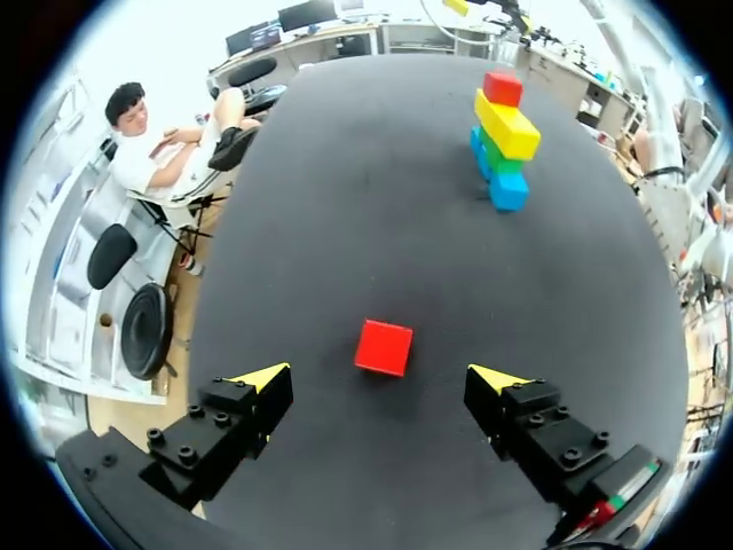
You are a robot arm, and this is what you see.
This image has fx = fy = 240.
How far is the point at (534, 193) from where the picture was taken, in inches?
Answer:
9.0 inches.
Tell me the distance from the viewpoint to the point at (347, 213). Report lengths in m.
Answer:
0.231 meters.
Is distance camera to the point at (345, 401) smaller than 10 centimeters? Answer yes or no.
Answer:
No.
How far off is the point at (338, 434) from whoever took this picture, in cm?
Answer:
15.1 centimeters.
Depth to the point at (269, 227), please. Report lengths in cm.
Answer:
23.4 centimeters.
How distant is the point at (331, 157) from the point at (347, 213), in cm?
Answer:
10.2 centimeters.
